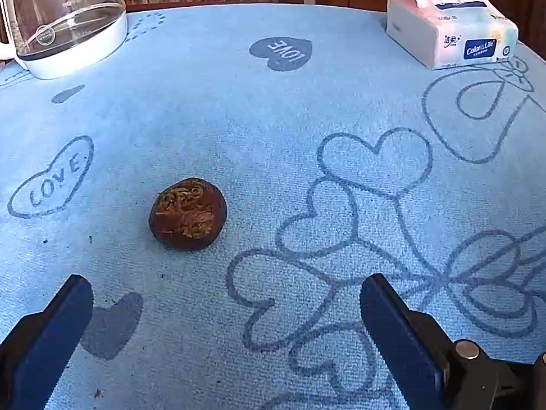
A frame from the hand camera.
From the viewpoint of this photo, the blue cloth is ten inches away.
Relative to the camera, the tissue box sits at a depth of ten inches.
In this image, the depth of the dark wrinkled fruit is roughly seven inches.
